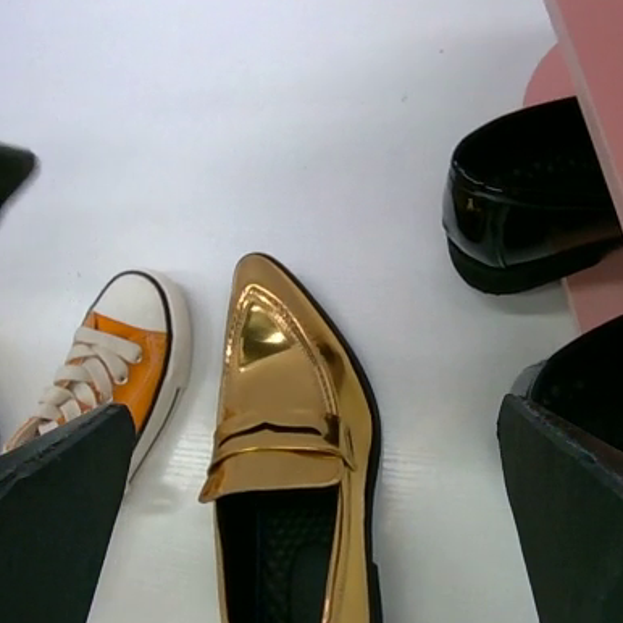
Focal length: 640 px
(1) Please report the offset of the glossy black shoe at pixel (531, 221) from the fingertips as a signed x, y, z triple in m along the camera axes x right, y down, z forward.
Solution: (0.112, -0.079, 0.197)
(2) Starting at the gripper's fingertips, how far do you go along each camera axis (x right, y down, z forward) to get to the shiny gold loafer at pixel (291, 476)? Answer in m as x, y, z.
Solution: (-0.019, 0.059, 0.196)
